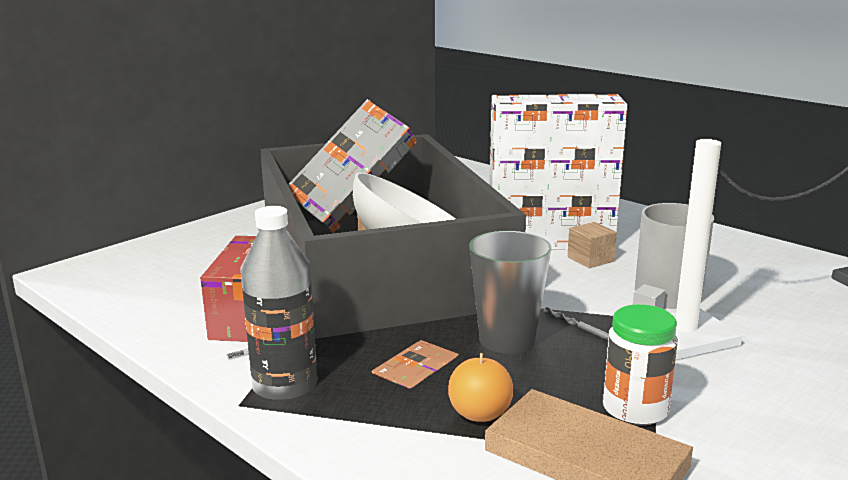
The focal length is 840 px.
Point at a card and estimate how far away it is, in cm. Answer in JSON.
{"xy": [415, 364], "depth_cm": 89.9}
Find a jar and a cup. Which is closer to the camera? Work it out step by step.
Jar: pixel (640, 364), depth ≈ 76.3 cm
Cup: pixel (509, 287), depth ≈ 88.0 cm
Compare the depths: 76.3 < 88.0
Closer: jar
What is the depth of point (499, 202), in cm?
102.3
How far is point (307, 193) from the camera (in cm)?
116.9
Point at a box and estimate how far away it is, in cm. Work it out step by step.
Location: (559, 159)
Endpoints: (558, 95), (558, 249)
Size in pixels = 249 - 95 = 154 px
True size ≈ 21.5 cm
Distance = focal length · true size / size in pixels = 840 · 21.5 / 154 = 117.3 cm
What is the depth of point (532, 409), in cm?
78.0
